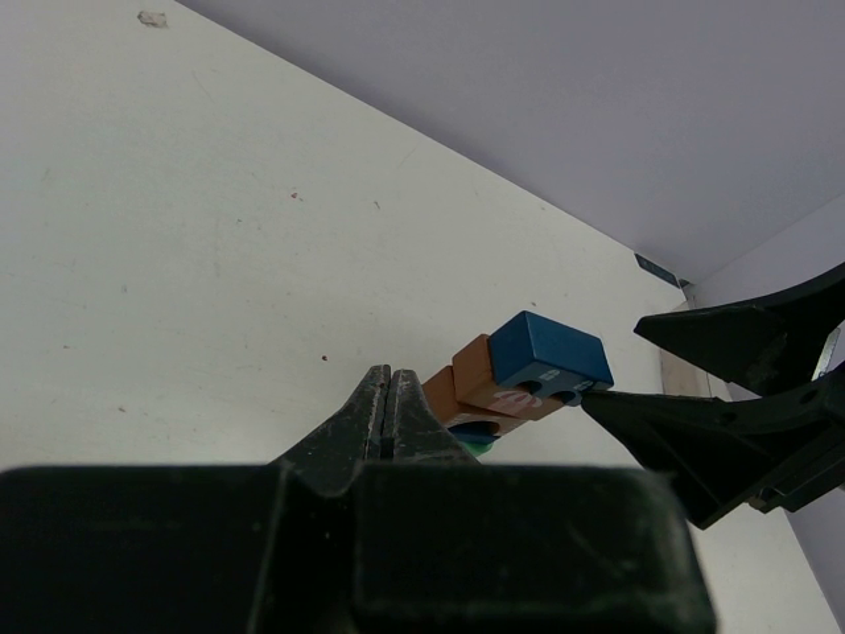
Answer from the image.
1. Quick one: is the blue block @ [538, 353] under 7 cm wide?
Yes.
2. Please estimate the real-world length of the blue block @ [538, 353], taking its longest visible dimension. Answer in centimetres. Digits only.
6.7
3. What distance separates the blue block @ [538, 353] from the camera? Answer in centimetres. Digits only.
24.7
